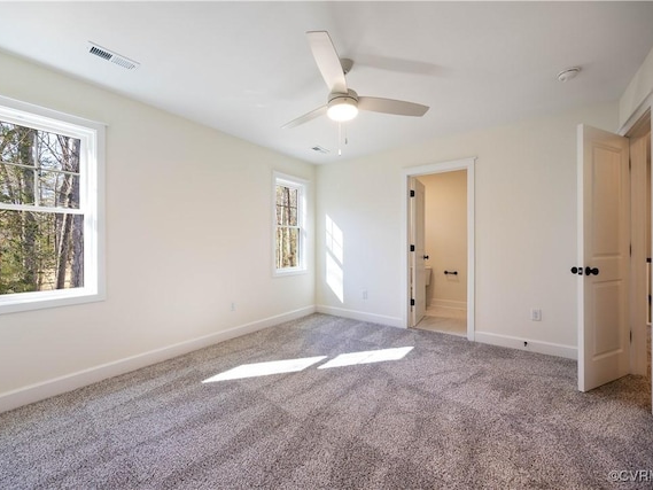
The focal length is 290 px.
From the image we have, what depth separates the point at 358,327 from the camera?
418 centimetres

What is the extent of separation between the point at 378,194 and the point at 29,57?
381 centimetres

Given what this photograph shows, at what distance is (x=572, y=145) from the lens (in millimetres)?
3124

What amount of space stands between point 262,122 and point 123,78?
4.30 feet

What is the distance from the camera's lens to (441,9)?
1744mm

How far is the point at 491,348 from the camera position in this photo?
342 centimetres

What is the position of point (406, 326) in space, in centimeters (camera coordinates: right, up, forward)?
(111, -114, 417)

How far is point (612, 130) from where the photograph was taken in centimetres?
296

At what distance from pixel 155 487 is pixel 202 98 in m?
2.89

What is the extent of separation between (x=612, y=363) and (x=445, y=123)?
2718mm

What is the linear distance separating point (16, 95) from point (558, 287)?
5.10 m

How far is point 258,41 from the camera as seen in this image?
6.45 ft

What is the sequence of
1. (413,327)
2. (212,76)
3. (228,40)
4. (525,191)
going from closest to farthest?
(228,40) < (212,76) < (525,191) < (413,327)

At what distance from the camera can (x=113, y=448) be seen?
5.54 feet

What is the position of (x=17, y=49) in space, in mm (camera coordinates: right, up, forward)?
(-2187, 1380, 1984)

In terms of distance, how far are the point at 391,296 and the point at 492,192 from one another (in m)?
1.85

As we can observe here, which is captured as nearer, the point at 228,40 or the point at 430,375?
the point at 228,40

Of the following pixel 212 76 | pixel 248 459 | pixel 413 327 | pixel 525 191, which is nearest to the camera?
pixel 248 459

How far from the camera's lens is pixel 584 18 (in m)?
1.85

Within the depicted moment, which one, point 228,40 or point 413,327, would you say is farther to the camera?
point 413,327

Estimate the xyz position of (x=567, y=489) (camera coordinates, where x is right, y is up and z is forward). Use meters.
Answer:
(1.16, -1.18, 1.48)

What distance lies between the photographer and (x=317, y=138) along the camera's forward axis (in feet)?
12.3

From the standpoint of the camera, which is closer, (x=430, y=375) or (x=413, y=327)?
(x=430, y=375)
